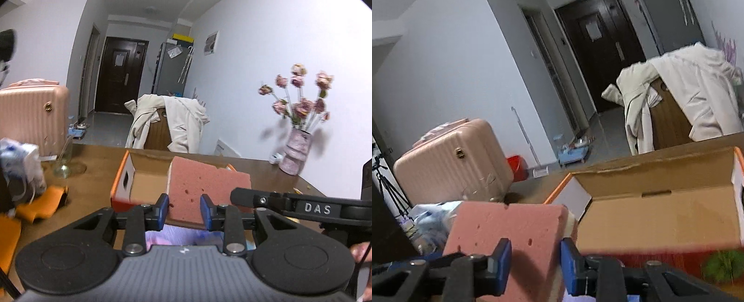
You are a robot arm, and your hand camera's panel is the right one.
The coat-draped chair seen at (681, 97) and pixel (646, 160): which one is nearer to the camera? pixel (646, 160)
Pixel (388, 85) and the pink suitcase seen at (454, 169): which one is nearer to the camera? pink suitcase seen at (454, 169)
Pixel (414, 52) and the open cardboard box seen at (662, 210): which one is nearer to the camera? open cardboard box seen at (662, 210)
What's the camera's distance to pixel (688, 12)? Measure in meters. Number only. 2.383
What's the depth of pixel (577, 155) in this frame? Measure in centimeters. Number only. 299.0
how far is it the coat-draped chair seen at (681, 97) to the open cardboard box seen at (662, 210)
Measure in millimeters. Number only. 766
